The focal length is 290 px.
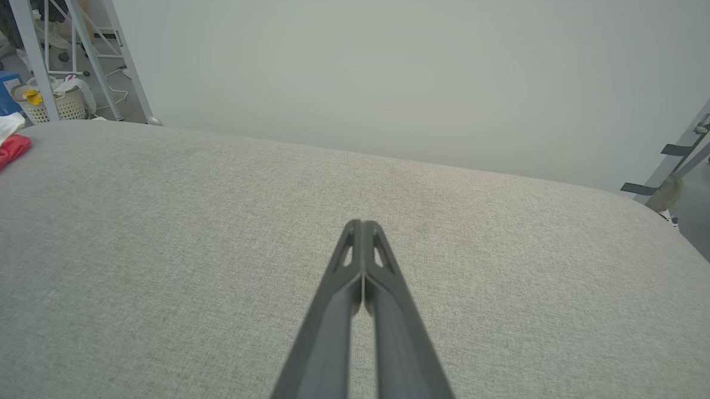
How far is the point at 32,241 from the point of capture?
0.251 m

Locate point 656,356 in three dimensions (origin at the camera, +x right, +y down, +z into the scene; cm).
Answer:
(23.1, 12.0, 21.5)

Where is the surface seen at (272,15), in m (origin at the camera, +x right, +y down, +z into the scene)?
(-0.148, -0.330, 0.519)

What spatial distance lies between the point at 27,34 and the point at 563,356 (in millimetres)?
1376

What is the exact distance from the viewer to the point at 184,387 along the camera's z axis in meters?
0.176

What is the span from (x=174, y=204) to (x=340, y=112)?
0.383 metres

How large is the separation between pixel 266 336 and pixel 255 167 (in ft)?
0.735

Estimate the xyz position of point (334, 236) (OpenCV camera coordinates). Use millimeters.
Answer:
(-20, 35, 276)

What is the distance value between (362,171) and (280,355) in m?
0.242

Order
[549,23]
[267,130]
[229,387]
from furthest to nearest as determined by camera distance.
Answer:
[267,130] > [549,23] > [229,387]

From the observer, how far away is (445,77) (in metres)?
0.513

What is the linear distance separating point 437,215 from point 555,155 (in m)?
0.380

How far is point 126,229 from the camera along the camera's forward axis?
0.268 metres

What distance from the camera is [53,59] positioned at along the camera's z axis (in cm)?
168.2

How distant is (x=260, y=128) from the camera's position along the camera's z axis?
0.667 m

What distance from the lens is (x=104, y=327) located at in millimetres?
200

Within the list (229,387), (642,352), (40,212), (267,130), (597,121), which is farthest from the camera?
(267,130)

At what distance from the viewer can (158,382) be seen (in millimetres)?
177

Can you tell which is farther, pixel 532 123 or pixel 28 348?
pixel 532 123

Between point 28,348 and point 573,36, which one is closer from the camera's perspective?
point 28,348

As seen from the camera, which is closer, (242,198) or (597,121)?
(242,198)

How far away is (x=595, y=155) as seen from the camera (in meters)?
0.534

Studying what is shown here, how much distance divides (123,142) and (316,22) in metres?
0.360
